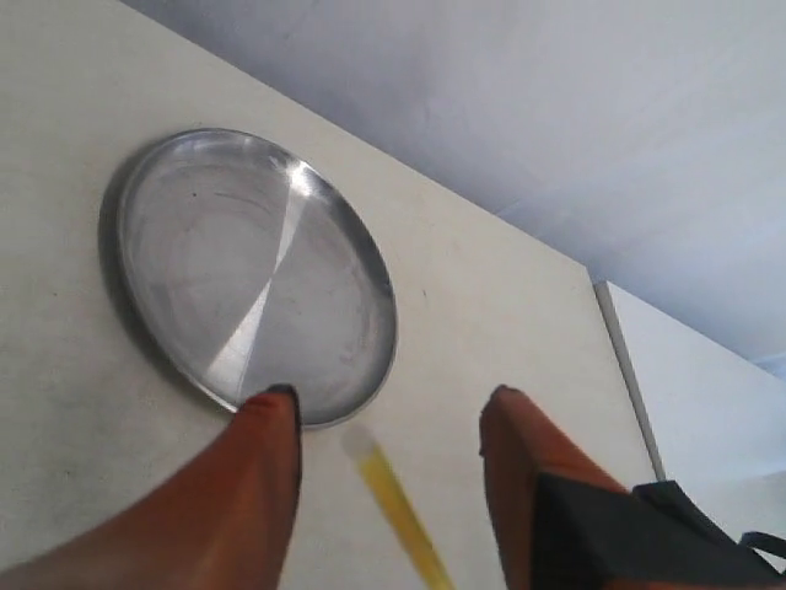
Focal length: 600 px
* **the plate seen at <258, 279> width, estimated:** 24.9 centimetres
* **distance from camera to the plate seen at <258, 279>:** 47.4 centimetres
